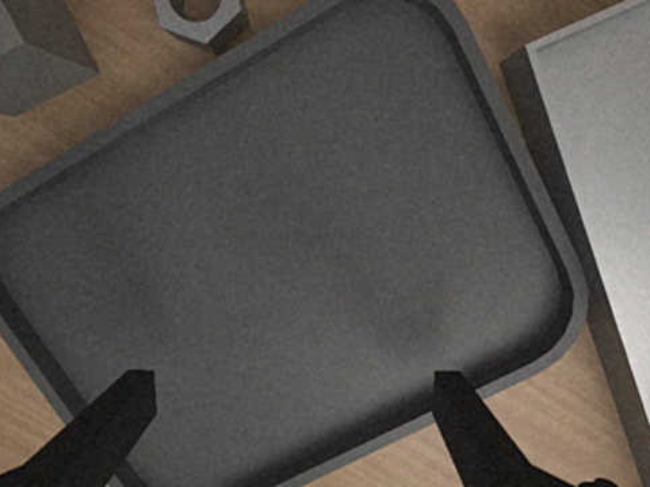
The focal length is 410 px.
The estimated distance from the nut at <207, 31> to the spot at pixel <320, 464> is 156 mm.
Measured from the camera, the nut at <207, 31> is 129 mm away.
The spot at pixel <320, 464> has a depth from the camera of 156 mm.
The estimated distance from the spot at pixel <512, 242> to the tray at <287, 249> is 81 mm.
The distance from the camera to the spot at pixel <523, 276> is 149 mm.
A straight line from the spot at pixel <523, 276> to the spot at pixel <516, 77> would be 69 mm long.
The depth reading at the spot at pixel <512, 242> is 147 mm.
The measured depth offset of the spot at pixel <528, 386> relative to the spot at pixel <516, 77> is 28 mm.
